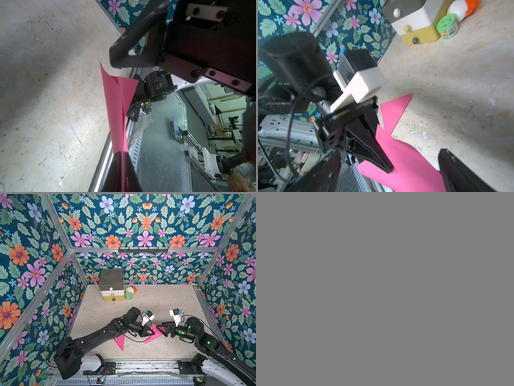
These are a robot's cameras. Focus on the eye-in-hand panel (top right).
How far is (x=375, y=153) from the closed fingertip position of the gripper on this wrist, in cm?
4.4

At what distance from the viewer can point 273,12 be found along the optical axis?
1.550 feet

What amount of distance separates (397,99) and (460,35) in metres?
0.327

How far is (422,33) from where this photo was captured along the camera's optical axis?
1.508 ft

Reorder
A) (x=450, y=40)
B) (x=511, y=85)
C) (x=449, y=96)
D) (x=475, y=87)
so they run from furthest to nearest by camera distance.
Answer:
(x=450, y=40) > (x=449, y=96) > (x=475, y=87) > (x=511, y=85)

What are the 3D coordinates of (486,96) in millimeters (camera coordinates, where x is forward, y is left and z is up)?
(261, -246, 0)

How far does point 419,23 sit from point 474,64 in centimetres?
25.1

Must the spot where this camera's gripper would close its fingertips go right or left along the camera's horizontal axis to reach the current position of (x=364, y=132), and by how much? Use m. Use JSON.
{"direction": "left", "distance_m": 0.029}

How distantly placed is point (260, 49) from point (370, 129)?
163mm

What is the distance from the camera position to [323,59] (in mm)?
156

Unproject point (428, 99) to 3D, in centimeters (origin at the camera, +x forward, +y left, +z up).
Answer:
(37.1, -14.7, -0.9)

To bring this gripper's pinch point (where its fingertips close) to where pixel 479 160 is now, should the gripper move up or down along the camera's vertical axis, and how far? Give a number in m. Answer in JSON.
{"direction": "down", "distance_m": 0.077}

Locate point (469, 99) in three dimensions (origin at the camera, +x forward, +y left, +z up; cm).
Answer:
(28.4, -22.1, -0.9)

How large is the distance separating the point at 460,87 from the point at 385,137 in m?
0.287

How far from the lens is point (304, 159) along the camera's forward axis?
71.8cm

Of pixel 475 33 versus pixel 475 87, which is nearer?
pixel 475 87

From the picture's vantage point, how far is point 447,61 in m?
0.381

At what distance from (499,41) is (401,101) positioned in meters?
0.338

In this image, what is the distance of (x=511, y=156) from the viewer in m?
0.198

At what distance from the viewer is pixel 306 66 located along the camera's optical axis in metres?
0.141

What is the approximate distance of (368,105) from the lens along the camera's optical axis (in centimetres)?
16.7

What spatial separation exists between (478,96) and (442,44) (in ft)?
0.832

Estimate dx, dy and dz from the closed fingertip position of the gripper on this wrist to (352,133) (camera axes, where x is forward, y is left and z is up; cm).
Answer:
(3.7, 4.3, 0.6)

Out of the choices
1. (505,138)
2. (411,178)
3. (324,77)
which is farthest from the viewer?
(505,138)

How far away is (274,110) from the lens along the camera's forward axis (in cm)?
20.0

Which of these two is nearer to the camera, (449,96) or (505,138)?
(505,138)

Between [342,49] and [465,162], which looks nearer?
[465,162]
